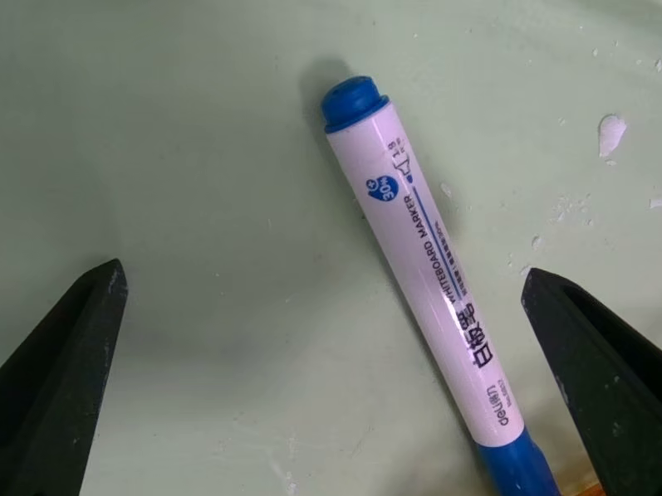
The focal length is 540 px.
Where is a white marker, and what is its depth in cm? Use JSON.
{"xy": [435, 299], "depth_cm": 13.5}
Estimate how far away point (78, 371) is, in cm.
9.2
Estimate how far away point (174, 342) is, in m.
0.13
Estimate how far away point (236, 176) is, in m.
0.13
